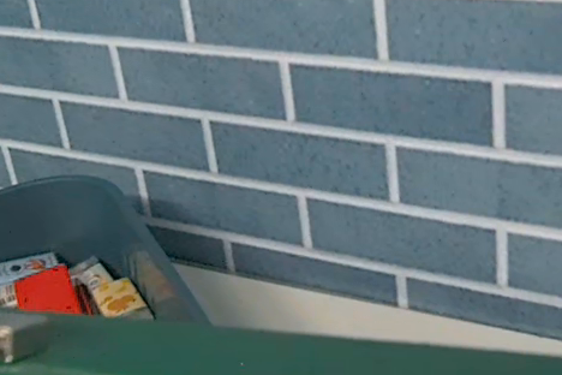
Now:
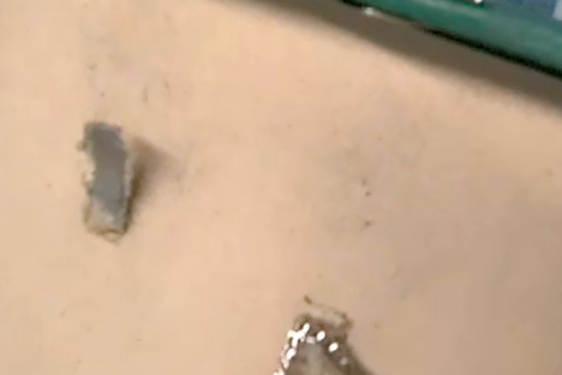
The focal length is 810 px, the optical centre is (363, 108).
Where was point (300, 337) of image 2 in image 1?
out of view
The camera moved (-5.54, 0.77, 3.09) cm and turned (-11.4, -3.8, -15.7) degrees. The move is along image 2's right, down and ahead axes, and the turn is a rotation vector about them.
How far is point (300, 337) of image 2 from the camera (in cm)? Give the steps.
Same point in image 1: out of view, so can't triangulate
Estimated depth ~ 11.9 cm
